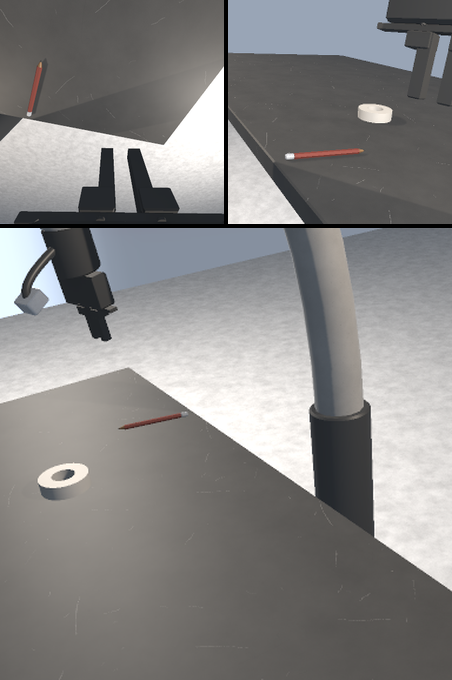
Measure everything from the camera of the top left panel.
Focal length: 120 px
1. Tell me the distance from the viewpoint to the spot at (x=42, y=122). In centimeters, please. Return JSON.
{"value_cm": 123.8}
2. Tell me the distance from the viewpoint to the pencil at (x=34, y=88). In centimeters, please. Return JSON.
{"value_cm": 19.5}
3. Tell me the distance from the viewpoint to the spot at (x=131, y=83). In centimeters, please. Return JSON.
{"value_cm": 20.5}
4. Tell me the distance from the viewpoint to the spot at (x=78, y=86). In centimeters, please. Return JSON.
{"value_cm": 20.4}
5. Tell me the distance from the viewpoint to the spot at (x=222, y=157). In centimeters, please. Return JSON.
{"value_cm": 166.6}
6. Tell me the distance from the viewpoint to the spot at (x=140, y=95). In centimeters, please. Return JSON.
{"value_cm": 21.8}
